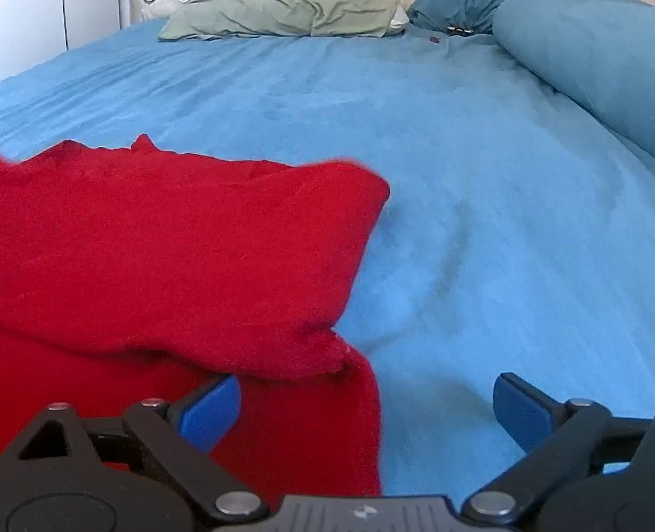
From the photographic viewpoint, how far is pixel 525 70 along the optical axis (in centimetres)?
70.6

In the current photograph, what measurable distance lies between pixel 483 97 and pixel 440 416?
0.492 m

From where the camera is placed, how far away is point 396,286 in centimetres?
21.0

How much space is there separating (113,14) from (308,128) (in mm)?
1511

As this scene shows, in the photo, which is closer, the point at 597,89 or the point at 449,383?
the point at 449,383

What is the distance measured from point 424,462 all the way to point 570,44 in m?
0.604

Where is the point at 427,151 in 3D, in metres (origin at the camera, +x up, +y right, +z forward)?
(0.100, 0.085, 0.357)

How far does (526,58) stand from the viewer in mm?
664

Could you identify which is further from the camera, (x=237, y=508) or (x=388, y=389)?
(x=388, y=389)

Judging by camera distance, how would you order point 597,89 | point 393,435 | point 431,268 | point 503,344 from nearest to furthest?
1. point 393,435
2. point 503,344
3. point 431,268
4. point 597,89

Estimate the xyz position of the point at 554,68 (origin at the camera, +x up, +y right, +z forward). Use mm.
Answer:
(309, 339, 545)

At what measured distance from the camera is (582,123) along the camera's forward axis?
0.437 meters

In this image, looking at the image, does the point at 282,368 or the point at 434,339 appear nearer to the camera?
the point at 282,368

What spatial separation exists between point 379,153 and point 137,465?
0.318 metres

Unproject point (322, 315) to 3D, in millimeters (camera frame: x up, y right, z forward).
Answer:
(-18, -2, 153)

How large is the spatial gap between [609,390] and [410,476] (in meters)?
0.096

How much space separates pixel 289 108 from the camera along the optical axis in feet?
1.519

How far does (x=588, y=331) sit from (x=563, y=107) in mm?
452

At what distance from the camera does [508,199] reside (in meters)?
0.283

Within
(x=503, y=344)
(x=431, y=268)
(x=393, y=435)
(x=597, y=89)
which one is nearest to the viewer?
(x=393, y=435)

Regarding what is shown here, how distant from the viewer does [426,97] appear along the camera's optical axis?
501 mm

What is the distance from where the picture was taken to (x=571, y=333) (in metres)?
0.177

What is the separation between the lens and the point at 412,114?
17.64 inches
